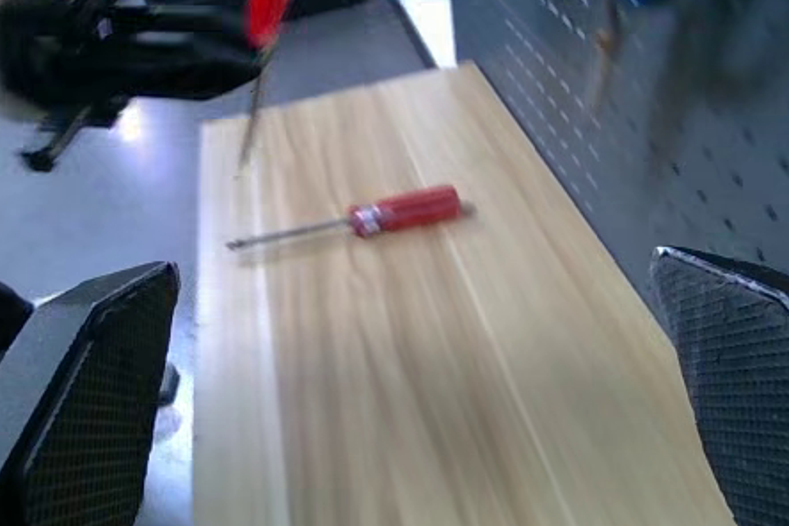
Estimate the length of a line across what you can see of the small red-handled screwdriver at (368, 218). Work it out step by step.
True size ≈ 17.7 cm
Edge pixels: (232, 248), (460, 199)
Apparent size = √((460 - 232)² + (248 - 199)²) = 233 px
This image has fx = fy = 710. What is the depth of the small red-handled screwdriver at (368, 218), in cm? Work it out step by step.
Depth = focal length × true size / apparent size = 710 × 17.7 / 233 = 53.9 cm
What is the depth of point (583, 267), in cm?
46.4
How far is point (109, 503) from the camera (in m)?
0.075
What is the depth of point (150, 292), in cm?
9.2
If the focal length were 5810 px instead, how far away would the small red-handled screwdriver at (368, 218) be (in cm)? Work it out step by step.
Depth = focal length × true size / apparent size = 5810 × 17.7 / 233 = 441.4 cm
